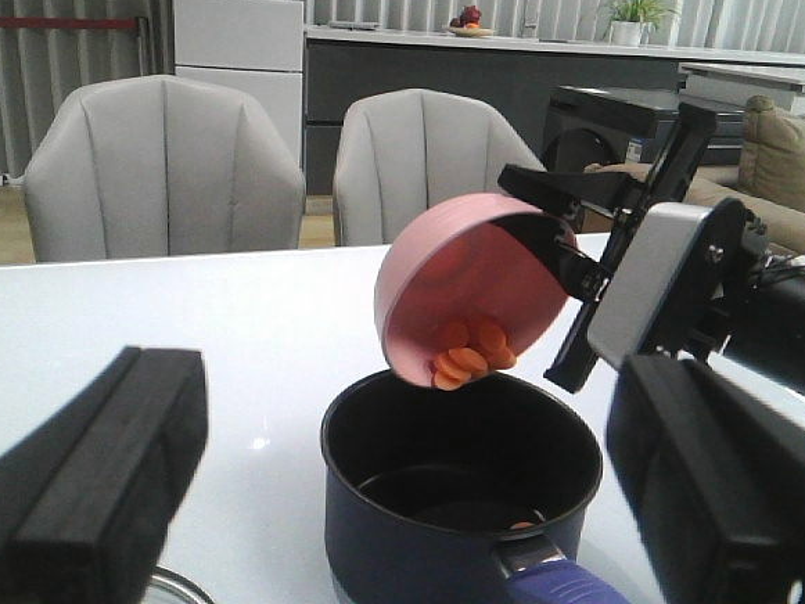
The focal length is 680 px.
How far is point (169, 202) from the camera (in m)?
1.304
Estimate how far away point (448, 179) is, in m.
1.485
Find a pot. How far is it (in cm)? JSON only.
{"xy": [457, 489], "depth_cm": 51.4}
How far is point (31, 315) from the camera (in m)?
0.718
